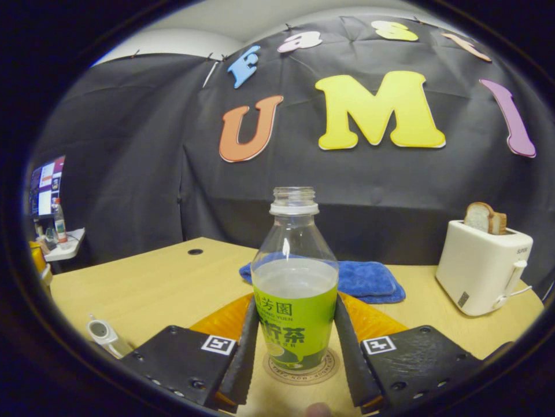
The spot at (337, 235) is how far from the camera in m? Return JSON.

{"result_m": 0.487}

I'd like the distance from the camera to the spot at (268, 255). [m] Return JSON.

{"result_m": 0.109}

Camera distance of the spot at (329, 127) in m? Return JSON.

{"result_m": 0.487}

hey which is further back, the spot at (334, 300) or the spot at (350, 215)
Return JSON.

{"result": "spot at (350, 215)"}

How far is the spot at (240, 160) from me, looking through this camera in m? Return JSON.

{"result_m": 0.711}

